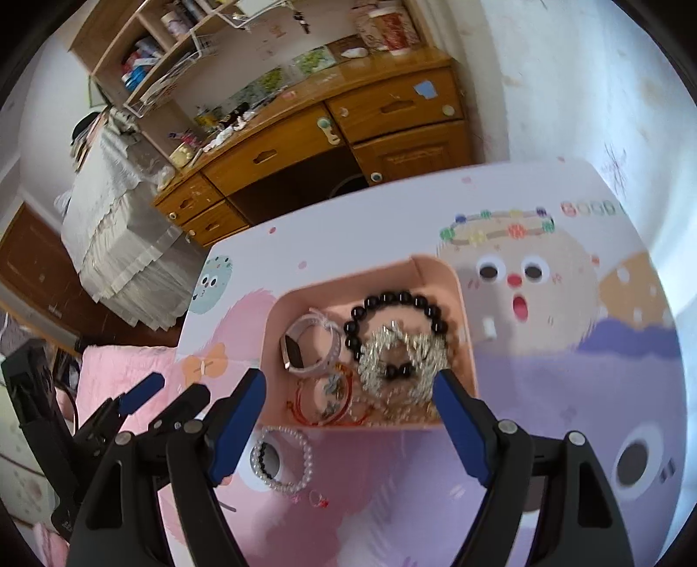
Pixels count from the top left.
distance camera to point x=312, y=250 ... 33.6 cm
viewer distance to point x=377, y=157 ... 68.9 cm
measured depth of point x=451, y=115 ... 53.4 cm
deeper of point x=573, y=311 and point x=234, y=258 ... point x=234, y=258
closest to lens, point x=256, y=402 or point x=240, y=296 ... point x=256, y=402
